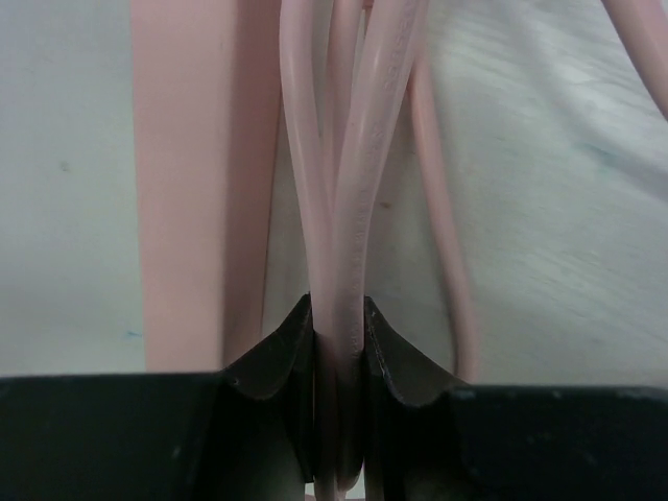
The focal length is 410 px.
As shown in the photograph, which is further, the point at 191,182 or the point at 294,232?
the point at 294,232

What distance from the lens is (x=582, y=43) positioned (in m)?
0.113

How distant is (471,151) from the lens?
0.130m

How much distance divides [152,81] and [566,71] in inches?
4.50

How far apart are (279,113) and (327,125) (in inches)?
0.67

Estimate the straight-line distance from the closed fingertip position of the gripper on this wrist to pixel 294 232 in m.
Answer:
0.032

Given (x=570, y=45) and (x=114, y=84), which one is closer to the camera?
(x=570, y=45)

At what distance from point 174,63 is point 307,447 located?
0.328 feet

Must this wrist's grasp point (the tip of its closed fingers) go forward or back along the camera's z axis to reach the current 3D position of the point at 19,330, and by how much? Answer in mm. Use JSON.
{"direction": "forward", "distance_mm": 61}

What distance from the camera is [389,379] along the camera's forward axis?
0.075 metres

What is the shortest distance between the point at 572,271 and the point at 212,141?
11.9 centimetres

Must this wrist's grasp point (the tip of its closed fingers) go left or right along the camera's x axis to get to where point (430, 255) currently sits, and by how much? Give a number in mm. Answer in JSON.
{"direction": "right", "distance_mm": 32}

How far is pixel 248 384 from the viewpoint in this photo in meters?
0.072

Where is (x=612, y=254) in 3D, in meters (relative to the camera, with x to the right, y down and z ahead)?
(0.086, -0.001, 0.130)

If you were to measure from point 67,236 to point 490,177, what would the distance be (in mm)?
178

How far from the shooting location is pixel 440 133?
5.13 inches

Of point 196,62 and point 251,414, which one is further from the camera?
point 196,62

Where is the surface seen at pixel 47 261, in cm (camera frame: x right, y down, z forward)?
(-13.8, 0.2, 19.0)

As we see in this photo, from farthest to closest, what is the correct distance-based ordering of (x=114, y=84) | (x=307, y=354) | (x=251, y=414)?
(x=114, y=84), (x=307, y=354), (x=251, y=414)

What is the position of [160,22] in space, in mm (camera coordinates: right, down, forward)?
(-45, -58, 101)

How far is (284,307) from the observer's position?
166 millimetres

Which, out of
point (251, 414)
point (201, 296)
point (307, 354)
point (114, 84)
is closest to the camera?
point (251, 414)

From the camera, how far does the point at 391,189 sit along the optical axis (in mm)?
140

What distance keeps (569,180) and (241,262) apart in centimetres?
10.6

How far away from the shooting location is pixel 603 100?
11.7cm

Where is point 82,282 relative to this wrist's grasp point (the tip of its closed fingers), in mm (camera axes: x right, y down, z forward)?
(-119, -6, 39)

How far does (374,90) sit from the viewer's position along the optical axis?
3.34 inches
